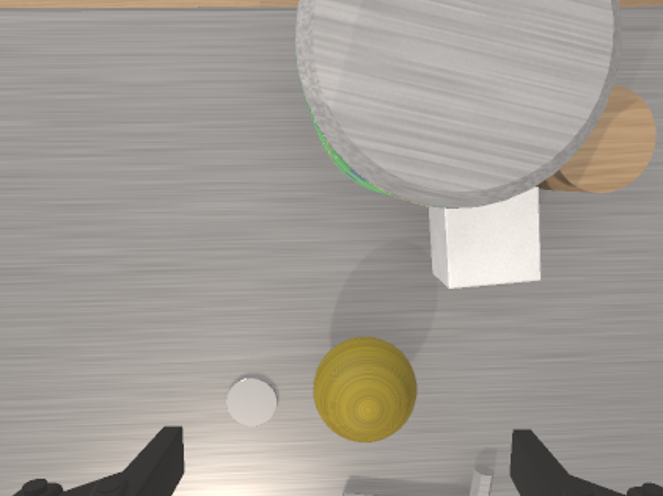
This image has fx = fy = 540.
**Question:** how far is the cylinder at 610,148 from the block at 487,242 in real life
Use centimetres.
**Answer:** Close to 5.3 centimetres.

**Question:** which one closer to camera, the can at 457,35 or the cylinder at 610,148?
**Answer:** The nearer one is the can.

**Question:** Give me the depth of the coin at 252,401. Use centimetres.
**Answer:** 24.0 centimetres or so.

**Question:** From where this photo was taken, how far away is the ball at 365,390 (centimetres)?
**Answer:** The depth is 19.8 centimetres.

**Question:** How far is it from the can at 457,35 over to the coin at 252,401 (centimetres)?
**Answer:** Somewhere around 18.0 centimetres.

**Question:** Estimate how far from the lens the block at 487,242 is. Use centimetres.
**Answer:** I'd estimate 19.7 centimetres.

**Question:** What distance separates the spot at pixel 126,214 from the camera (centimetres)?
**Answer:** Its depth is about 23.2 centimetres.

